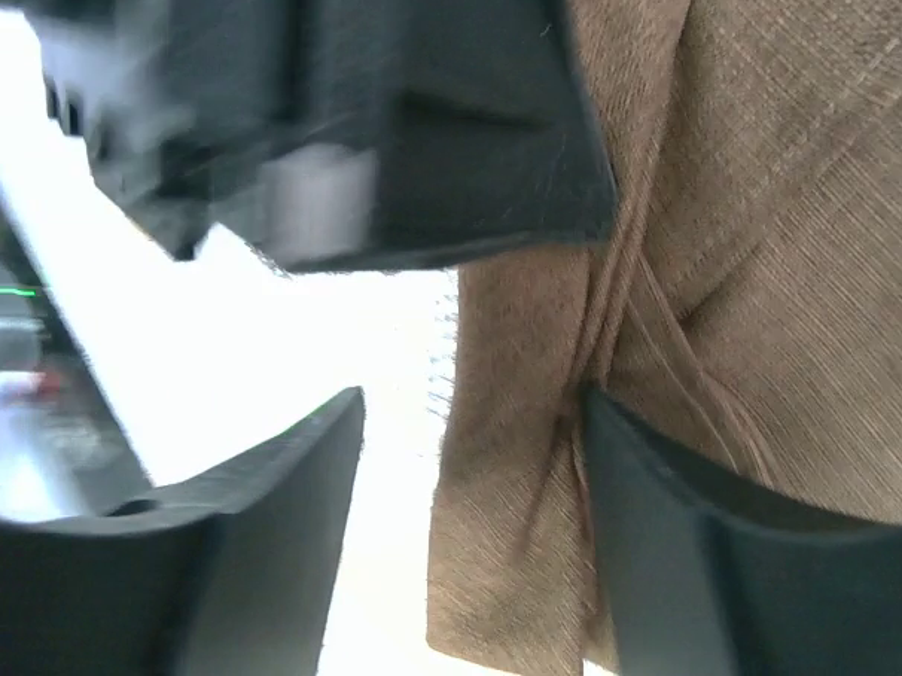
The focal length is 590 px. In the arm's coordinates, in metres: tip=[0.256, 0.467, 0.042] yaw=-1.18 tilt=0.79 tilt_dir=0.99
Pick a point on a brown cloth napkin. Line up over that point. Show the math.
Brown cloth napkin: pixel (762, 307)
Going straight down, the gripper lands at: (479, 395)
Error right in the picture ≈ 0.063 m
Error up in the picture ≈ 0.027 m
Picture right, in the arm's axes = (cos(yaw), sin(yaw)) = (cos(-1.18), sin(-1.18)) = (0.381, -0.925)
Picture up, in the arm's axes = (-sin(yaw), cos(yaw)) = (0.925, 0.381)
Move = error right · picture right + error up · picture up = 0.063 · (0.381, -0.925) + 0.027 · (0.925, 0.381) = (0.049, -0.048) m
Target = tip + move = (0.256, 0.467) + (0.049, -0.048) = (0.305, 0.419) m
Length of the move = √(0.049² + (-0.048)²) = 0.069 m
Lined up already (within 0.02 m)? 0.069 ≥ 0.02, so no
